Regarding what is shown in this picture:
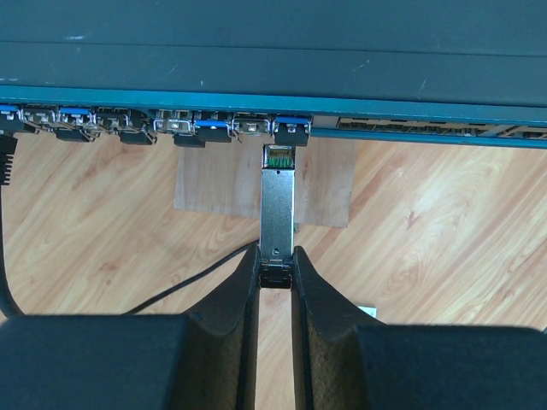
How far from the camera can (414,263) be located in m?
0.41

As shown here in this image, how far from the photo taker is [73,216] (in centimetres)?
45.1

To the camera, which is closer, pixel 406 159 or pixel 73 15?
pixel 73 15

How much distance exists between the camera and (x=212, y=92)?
0.366ft

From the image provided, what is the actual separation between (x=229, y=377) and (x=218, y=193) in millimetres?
376

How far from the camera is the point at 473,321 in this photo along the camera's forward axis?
1.321ft

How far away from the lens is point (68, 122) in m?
0.13

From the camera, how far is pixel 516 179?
15.82 inches

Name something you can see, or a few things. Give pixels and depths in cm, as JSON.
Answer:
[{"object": "port", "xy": [291, 130], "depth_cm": 12.0}, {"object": "plug", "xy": [276, 205], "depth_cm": 13.0}]

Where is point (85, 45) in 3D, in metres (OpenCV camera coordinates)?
(-0.067, -0.056, 0.115)

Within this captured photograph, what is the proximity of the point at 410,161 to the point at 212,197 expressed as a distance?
0.830 feet

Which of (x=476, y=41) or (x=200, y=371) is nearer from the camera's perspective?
(x=200, y=371)

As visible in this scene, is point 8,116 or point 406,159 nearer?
point 8,116

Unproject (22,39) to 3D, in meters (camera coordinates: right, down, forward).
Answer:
(-0.091, -0.059, 0.117)

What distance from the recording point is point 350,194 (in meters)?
0.41

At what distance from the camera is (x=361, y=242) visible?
41.7 cm

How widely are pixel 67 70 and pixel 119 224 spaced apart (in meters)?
0.37

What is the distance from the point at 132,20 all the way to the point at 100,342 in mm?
117
